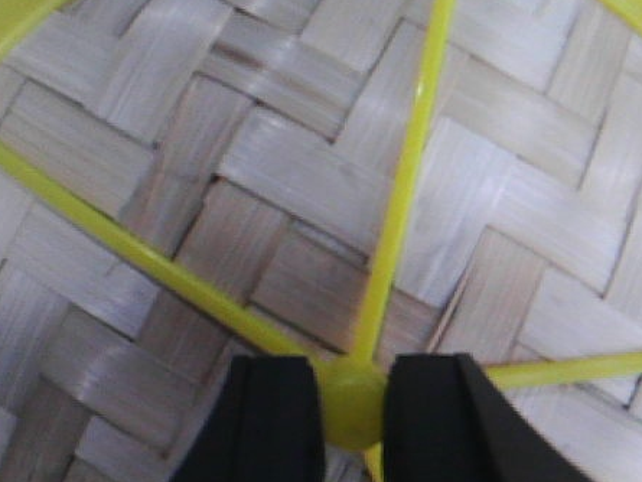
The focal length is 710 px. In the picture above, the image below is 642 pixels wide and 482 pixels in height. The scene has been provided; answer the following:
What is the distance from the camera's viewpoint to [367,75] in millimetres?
142

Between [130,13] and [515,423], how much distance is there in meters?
0.111

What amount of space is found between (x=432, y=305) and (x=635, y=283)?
0.045 meters

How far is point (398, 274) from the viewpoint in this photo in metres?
0.135

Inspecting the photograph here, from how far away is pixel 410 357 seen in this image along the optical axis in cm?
11.4

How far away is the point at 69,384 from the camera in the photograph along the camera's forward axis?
0.132m

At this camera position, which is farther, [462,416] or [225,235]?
[225,235]

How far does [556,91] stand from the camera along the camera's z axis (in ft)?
0.487

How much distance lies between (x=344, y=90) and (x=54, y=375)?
7.7 centimetres

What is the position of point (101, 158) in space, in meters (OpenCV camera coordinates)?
(-0.042, -0.016, 0.139)

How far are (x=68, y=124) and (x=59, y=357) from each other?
0.045 m

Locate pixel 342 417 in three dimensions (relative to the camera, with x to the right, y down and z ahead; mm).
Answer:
(4, 30, 123)

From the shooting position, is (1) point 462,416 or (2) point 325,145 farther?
(2) point 325,145

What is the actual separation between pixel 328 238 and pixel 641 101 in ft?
0.257

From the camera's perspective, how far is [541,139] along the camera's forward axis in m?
0.145

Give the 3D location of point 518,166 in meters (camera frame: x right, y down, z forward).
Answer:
(0.040, -0.015, 0.142)

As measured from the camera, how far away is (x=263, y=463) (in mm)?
88

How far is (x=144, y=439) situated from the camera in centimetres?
13.1

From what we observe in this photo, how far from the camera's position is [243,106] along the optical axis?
0.456ft
